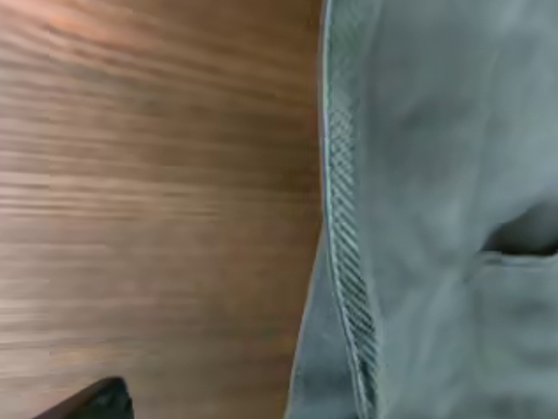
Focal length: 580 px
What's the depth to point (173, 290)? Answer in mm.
157
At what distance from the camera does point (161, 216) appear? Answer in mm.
148
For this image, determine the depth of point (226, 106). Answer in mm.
142
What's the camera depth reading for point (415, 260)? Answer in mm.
167
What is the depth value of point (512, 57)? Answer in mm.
153
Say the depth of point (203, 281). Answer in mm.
159
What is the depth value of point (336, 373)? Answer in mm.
183
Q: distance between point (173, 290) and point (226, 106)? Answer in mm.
50
